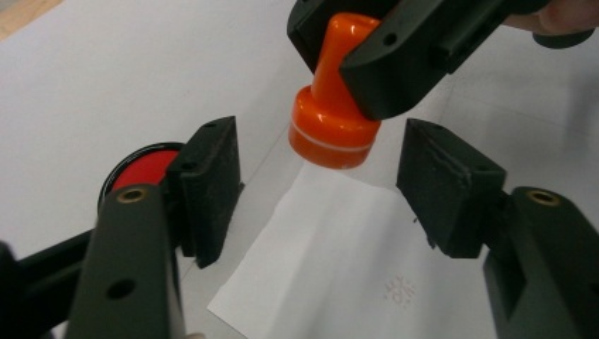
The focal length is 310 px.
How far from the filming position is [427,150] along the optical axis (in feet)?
0.310

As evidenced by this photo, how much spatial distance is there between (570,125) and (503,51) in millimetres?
77

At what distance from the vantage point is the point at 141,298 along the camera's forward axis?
0.050 meters

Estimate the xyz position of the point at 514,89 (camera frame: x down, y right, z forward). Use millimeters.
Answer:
(-58, 155, 219)

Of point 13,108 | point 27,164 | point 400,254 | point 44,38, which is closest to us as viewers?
point 400,254

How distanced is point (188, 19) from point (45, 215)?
204mm

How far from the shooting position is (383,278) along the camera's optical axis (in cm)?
15.8

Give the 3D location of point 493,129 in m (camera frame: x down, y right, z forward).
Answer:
(-0.027, 0.129, 0.203)

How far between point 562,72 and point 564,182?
3.93 inches

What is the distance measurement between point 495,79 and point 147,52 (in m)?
0.283

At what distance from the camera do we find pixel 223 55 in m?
0.257

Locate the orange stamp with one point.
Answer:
(328, 127)

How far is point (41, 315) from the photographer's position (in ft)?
0.206

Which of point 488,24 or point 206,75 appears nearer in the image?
point 488,24

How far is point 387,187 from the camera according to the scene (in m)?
0.185

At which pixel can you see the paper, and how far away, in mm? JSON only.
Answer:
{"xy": [339, 270], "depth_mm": 162}

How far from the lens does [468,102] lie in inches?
8.50

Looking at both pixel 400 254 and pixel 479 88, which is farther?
pixel 479 88

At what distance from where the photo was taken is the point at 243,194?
0.620 ft
